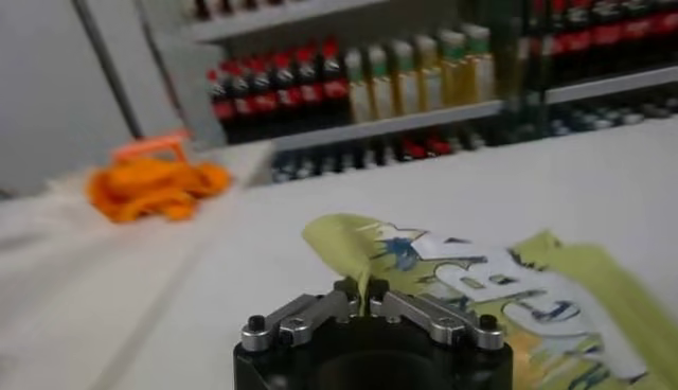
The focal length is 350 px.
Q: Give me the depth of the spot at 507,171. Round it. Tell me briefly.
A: I'd estimate 50 centimeters.
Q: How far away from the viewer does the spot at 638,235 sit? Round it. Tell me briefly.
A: Roughly 34 centimeters.
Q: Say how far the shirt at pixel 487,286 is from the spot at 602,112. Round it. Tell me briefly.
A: Around 114 centimeters, point to point.
